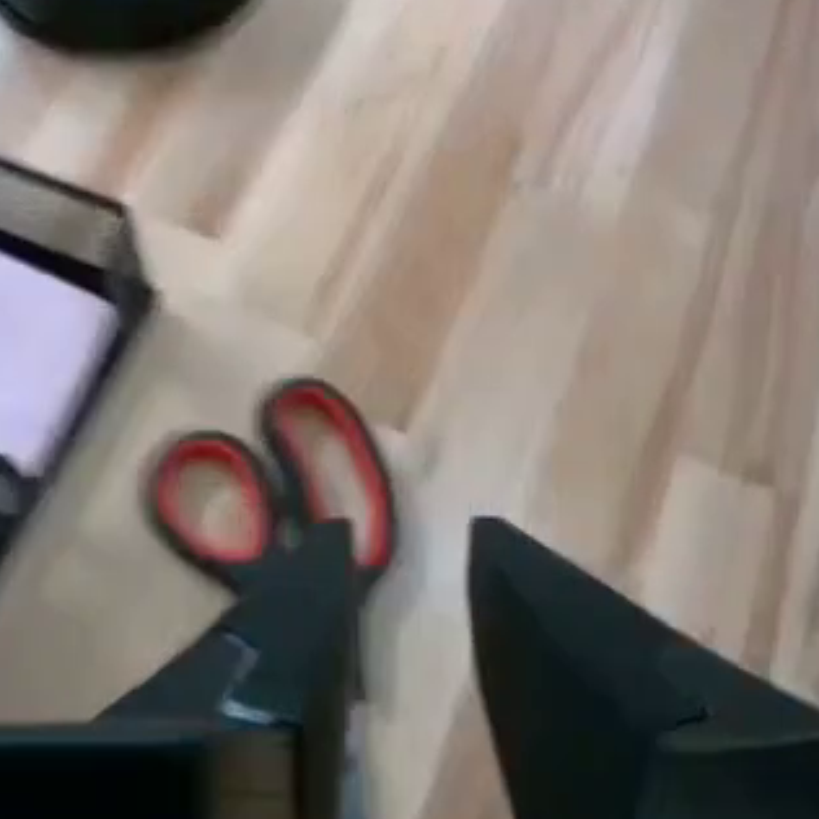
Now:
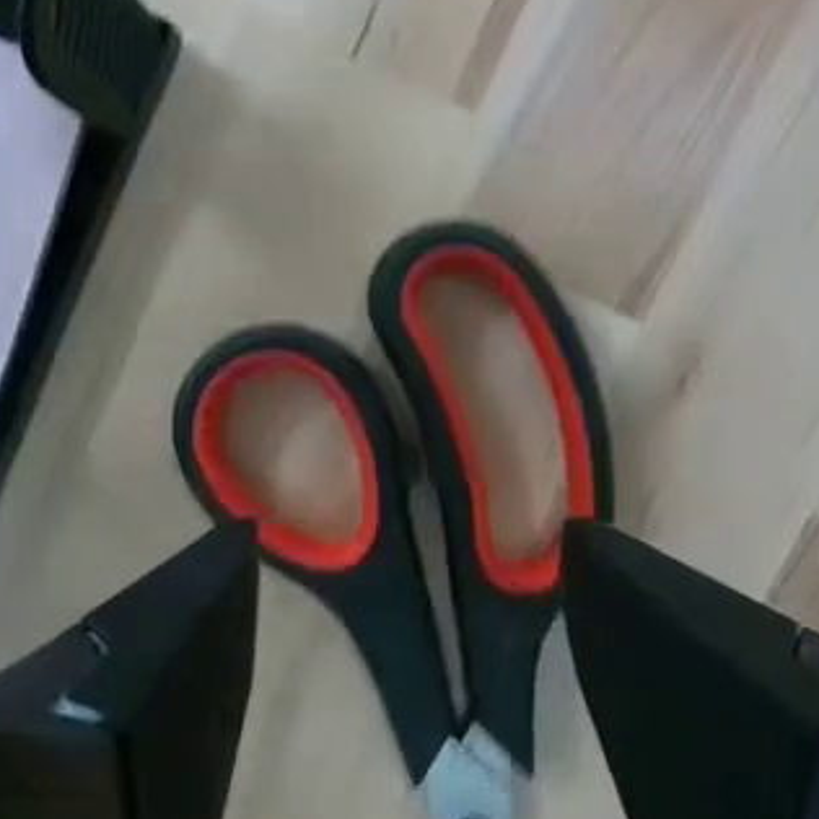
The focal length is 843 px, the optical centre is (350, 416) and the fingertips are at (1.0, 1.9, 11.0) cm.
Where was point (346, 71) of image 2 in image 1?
[246, 320]
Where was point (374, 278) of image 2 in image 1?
[262, 405]
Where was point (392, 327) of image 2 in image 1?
[273, 430]
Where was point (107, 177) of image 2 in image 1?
[118, 355]
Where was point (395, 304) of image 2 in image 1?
[274, 417]
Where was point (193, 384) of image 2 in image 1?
[159, 457]
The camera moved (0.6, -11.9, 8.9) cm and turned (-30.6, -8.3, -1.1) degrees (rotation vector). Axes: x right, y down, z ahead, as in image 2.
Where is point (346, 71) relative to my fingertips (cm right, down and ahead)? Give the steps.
Same point in image 1: (246, 320)
Lens distortion: small
Corrected for the turn = (246, 320) rotated by (30.6, 8.3, 1.1) degrees = (369, -220)
Parallax in y = -220 - 71 = -291 px
Pixels from centre = -220 - 416 = -636 px
Depth = (focal length * move down - pixels from centre * move ahead) / parallax = (843 * (-11.9) - (-636) * 8.9) / (-291) = (-10031.7 - (-5660.4)) / (-291) = -4371.3 / (-291) = 15.0 cm
Right of the camera = (x - centre x) * depth / focal length = (346 - 350) * 15.0 / 843 = -0.1 cm
Down from the camera = (y - centre y) * depth / focal length = (71 - 416) * 15.0 / 843 = -6.1 cm
Offset = (right, down, depth) - fingertips = (-0.1, -6.1, 15.0) - (1.0, 1.9, 11.0) = (-1.1, -8.0, 4.0) cm
Is that point where the fingertips would close? no
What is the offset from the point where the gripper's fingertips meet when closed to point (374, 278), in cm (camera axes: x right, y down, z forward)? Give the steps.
Same point in image 1: (262, 405)
Lens distortion: small
Corrected for the turn = (262, 405) rotated by (30.6, 8.3, 1.1) degrees = (388, -98)
Parallax in y = -98 - 278 = -376 px
Pixels from centre = -98 - 416 = -514 px
Depth = (focal length * move down - pixels from centre * move ahead) / parallax = (843 * (-11.9) - (-514) * 8.9) / (-376) = (-10031.7 - (-4574.6)) / (-376) = -5457.1 / (-376) = 14.5 cm
Right of the camera = (x - centre x) * depth / focal length = (374 - 350) * 14.5 / 843 = 0.4 cm
Down from the camera = (y - centre y) * depth / focal length = (278 - 416) * 14.5 / 843 = -2.4 cm
Offset = (right, down, depth) - fingertips = (0.4, -2.4, 14.5) - (1.0, 1.9, 11.0) = (-0.6, -4.3, 3.5) cm
Is that point where the fingertips would close? no
